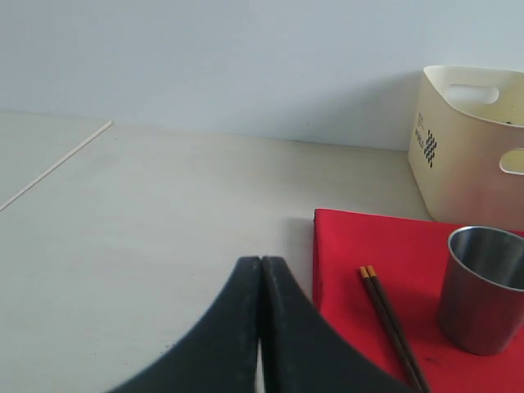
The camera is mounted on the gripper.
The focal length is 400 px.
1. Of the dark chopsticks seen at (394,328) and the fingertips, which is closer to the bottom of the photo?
the dark chopsticks seen at (394,328)
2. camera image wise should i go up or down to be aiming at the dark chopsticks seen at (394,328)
down
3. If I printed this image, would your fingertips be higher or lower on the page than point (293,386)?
higher
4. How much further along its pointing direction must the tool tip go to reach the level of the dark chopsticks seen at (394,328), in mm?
167
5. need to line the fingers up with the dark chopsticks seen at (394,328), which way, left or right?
right
